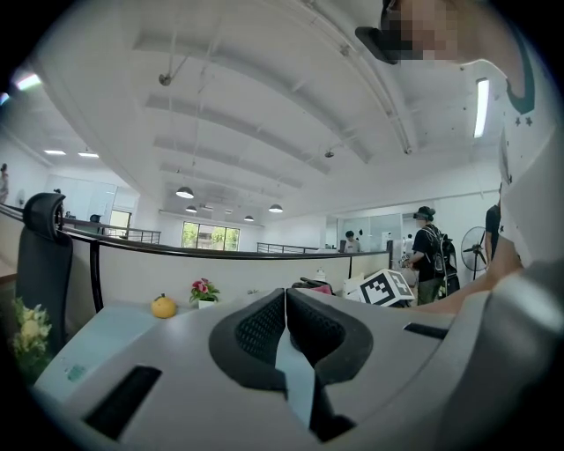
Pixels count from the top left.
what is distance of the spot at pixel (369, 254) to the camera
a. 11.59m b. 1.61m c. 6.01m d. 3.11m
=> b
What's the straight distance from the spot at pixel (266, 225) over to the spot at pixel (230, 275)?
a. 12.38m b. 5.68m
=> b
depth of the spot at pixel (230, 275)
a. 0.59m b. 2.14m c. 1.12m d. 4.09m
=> a
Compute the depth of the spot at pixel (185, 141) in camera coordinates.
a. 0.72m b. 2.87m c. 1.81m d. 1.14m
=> b
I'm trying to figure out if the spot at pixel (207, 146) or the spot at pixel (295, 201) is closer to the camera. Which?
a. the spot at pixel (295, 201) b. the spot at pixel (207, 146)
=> b
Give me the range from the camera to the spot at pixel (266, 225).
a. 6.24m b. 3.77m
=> a
